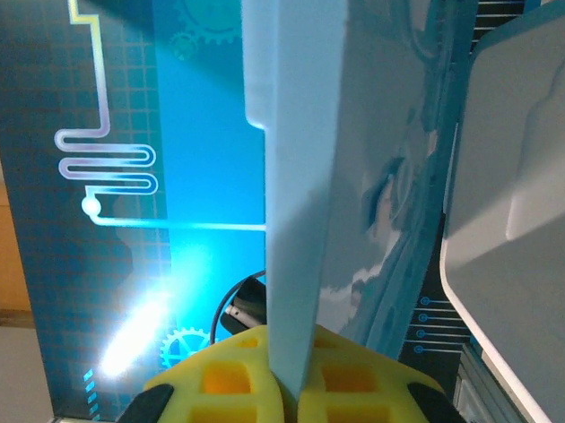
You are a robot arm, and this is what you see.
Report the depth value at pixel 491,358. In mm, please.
~251 mm.

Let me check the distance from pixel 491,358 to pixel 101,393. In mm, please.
~876 mm.

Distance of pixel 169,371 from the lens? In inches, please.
~2.6 in.

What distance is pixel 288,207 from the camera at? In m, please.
~0.052 m.

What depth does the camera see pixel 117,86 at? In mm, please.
~636 mm.

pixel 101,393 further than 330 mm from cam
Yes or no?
Yes.

